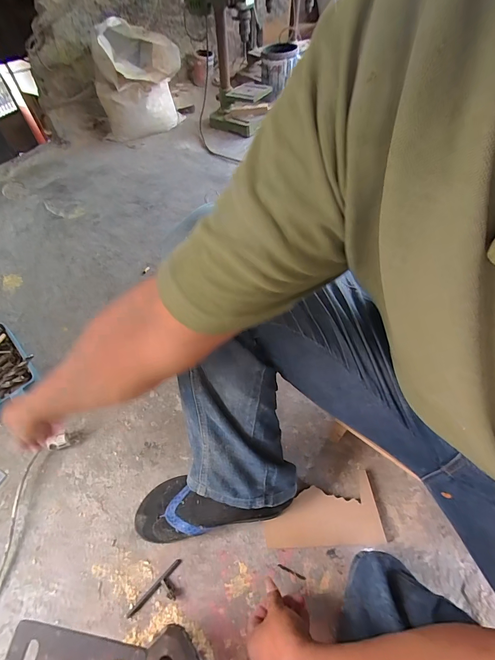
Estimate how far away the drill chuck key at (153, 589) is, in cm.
50.5
